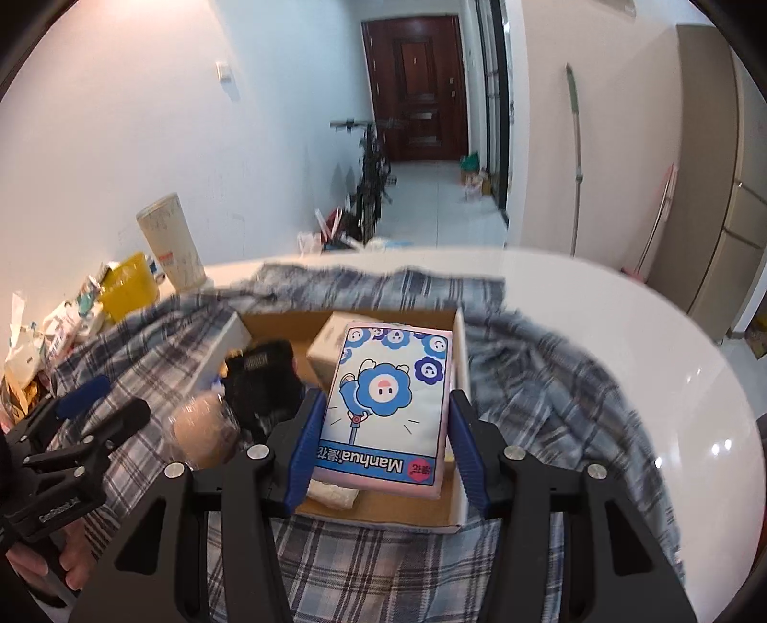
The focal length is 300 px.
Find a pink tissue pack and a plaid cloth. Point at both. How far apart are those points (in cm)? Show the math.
Pink tissue pack: at (384, 431), depth: about 10.0 cm
Plaid cloth: at (552, 401), depth: about 20.2 cm
Offset across the image: about 13.8 cm
Depth offset = 20.2 - 10.0 = 10.2 cm
Straight-line distance = sqrt(offset across the image^2 + depth offset^2) = sqrt(13.8^2 + 10.2^2) = 17.2 cm
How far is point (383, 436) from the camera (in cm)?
9.9
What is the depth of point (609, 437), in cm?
16.1
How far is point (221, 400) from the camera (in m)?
0.196
